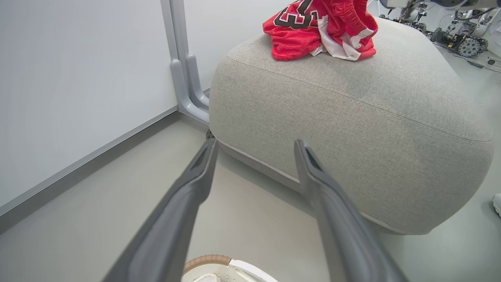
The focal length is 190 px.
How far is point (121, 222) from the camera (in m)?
0.43
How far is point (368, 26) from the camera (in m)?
0.34
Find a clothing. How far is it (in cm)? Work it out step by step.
Pixel: (305, 35)
Edges: (263, 30), (377, 30)
Size in the image = 377 - 263 = 114 px
Real size ~ 21.3 cm
Depth = focal length * real size / size in the image = 190 * 21.3 / 114 = 35.5 cm
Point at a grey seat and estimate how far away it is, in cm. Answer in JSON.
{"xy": [352, 129], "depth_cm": 32.0}
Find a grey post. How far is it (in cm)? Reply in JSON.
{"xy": [183, 67], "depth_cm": 64.6}
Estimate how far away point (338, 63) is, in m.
0.36
